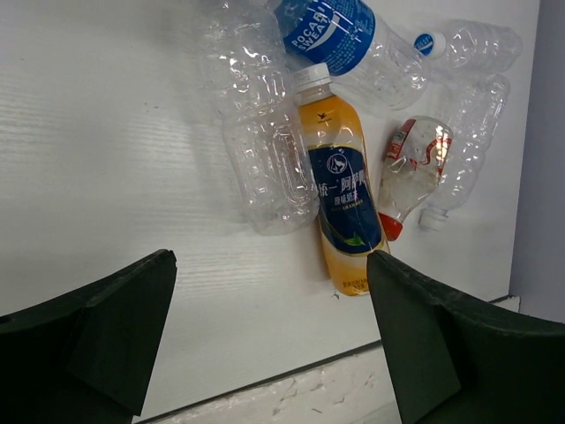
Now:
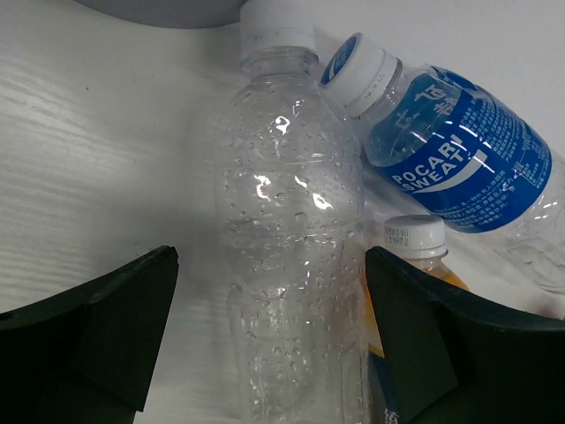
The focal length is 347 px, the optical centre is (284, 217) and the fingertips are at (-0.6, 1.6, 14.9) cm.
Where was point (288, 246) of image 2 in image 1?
[245, 84]
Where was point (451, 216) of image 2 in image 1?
[329, 63]
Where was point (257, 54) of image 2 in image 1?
out of view
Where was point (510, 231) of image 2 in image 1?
[362, 67]
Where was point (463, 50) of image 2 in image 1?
out of view
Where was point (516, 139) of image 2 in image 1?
[353, 6]
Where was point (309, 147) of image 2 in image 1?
[241, 21]
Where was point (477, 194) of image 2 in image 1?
[339, 43]
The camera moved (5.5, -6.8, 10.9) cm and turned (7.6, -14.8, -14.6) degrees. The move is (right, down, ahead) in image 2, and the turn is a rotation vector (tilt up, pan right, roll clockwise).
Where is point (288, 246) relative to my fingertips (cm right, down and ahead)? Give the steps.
Same point in image 1: (245, 84)
Lens distortion: small
With the camera's turn undone = (245, 84) rotated by (-7.6, 14.8, 14.6) degrees = (362, 139)
Parallax in y = 139 - 246 = -107 px
Pixels from centre = 139 - 217 = -78 px
Depth = (focal length × move down - pixels from centre × move ahead) / parallax = (347 × (-6.8) - (-78) × 10.9) / (-107) = (-2359.6 - (-850.2)) / (-107) = -1509.4 / (-107) = 14.1 cm
Right of the camera = (x - centre x) × depth / focal length = (288 - 284) × 14.1 / 347 = 0.2 cm
Down from the camera = (y - centre y) × depth / focal length = (246 - 217) × 14.1 / 347 = 1.2 cm
Offset = (right, down, depth) - fingertips = (0.2, 1.2, 14.1) - (-0.6, 1.6, 14.9) = (0.8, -0.4, -0.8) cm
Between the fingers? yes
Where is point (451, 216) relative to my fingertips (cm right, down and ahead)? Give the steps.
Same point in image 1: (329, 63)
Lens distortion: small
With the camera's turn undone = (329, 63) rotated by (-7.6, 14.8, 14.6) degrees = (454, 133)
Parallax in y = 133 - 216 = -83 px
Pixels from centre = 133 - 217 = -84 px
Depth = (focal length × move down - pixels from centre × move ahead) / parallax = (347 × (-6.8) - (-84) × 10.9) / (-83) = (-2359.6 - (-915.6)) / (-83) = -1444 / (-83) = 17.4 cm
Right of the camera = (x - centre x) × depth / focal length = (451 - 284) × 17.4 / 347 = 8.4 cm
Down from the camera = (y - centre y) × depth / focal length = (216 - 217) × 17.4 / 347 = -0.1 cm
Offset = (right, down, depth) - fingertips = (8.4, -0.1, 17.4) - (-0.6, 1.6, 14.9) = (9.0, -1.7, 2.5) cm
Between the fingers? no
